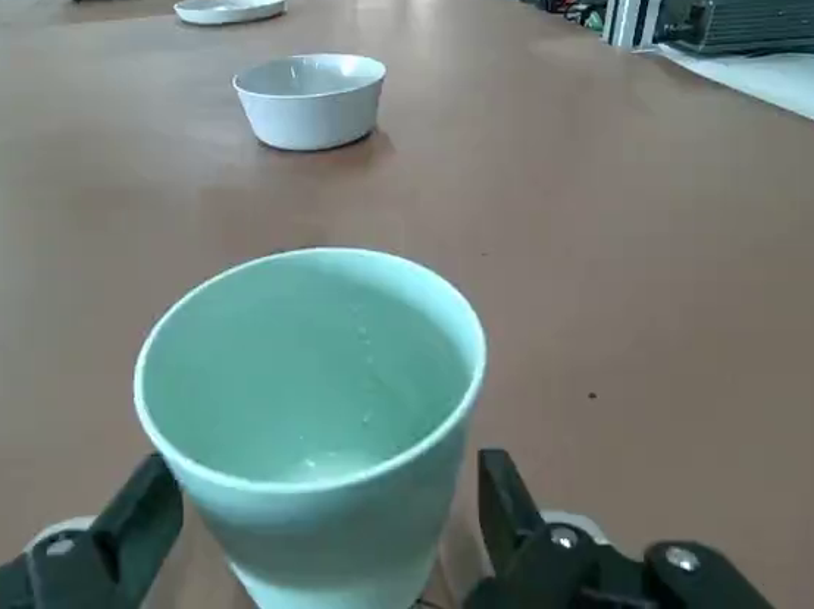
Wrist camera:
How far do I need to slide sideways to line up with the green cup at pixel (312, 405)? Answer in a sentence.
The off-center distance of the green cup at pixel (312, 405) from the gripper centerline is 0.7 cm to the left.

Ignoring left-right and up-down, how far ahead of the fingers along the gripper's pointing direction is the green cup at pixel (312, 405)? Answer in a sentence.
The along-axis distance from the fingertips to the green cup at pixel (312, 405) works out to 1.8 cm.

